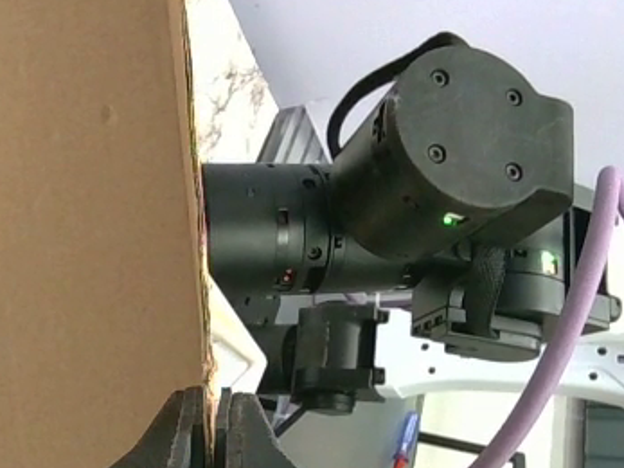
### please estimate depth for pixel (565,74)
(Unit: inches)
about 28.2 in

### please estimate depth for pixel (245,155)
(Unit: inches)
about 27.3 in

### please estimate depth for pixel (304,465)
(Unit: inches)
about 29.4 in

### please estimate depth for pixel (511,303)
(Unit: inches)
about 12.1 in

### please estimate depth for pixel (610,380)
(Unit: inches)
about 18.8 in

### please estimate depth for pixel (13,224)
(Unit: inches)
about 6.8 in

